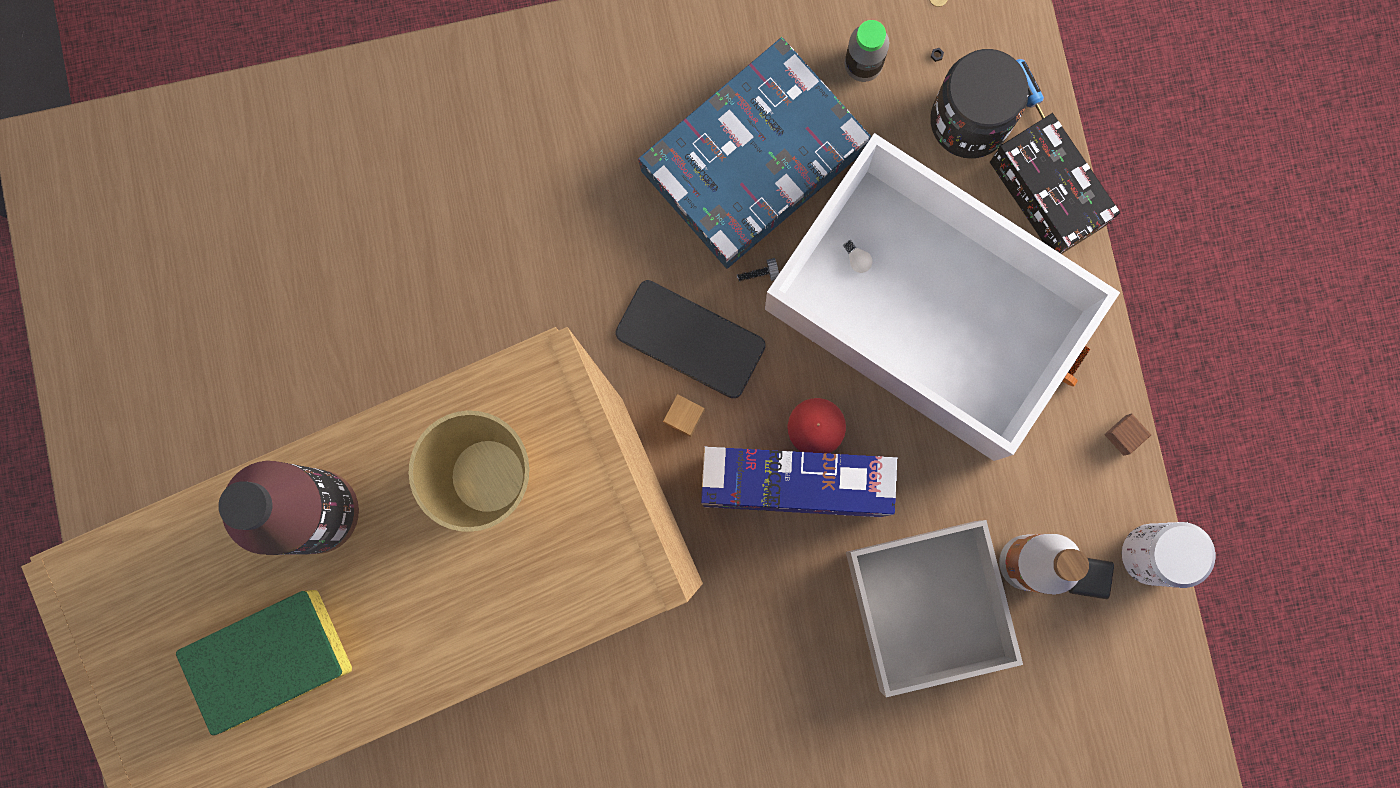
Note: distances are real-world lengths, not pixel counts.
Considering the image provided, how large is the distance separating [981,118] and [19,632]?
1.785m

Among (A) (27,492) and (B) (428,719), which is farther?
(A) (27,492)

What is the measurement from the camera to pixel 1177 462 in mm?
2509

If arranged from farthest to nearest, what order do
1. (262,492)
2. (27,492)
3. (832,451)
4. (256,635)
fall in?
(27,492) > (832,451) > (256,635) > (262,492)

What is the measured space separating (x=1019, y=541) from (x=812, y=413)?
25.3cm

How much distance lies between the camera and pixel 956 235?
5.677 ft

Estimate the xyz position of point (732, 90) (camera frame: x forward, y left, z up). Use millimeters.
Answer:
(1692, -35, 327)

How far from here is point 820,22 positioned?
5.775 feet

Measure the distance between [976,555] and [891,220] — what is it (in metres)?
0.379

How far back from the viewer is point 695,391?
172.3 centimetres

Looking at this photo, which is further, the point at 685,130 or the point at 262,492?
the point at 685,130

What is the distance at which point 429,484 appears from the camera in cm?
109.1

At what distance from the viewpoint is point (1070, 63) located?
2576 mm

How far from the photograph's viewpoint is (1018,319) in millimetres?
1720

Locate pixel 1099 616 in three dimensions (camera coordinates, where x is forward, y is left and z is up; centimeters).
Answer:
(169.0, -43.0, -24.0)

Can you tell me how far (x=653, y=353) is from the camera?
1.720 meters

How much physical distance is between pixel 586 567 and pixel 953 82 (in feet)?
2.434
